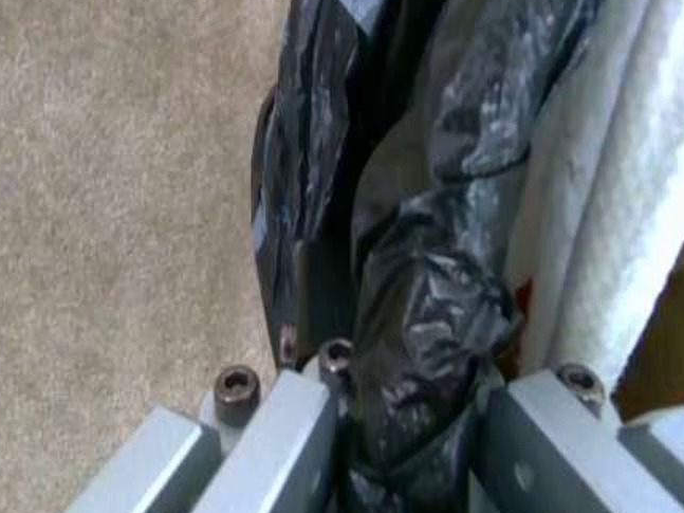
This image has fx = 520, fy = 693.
Input: The black bag at <439, 113> is how far from the point at <388, 204>? Give it in cm. Digits only.
Output: 1.3
Input: How far do you reckon the point at <172, 159> is from the point at <424, 306>? Give it in cm. Digits only.
Output: 31.4
Input: distance between the point at <681, 466> and the point at <215, 56>? Give it in cm. Digits only.
Output: 35.7
